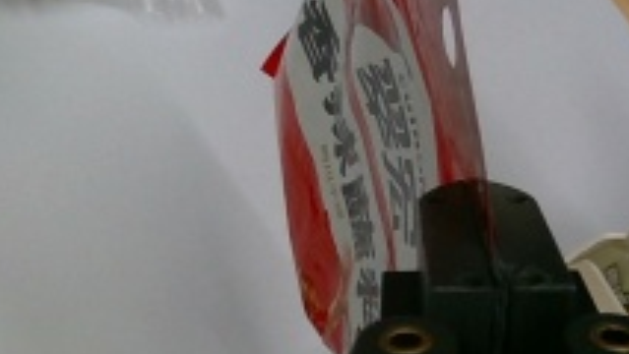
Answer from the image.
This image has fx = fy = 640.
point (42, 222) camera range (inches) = 14.4
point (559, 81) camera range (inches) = 16.1
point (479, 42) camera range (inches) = 16.2
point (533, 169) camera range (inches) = 15.4
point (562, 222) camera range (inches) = 15.0
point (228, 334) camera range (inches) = 13.9
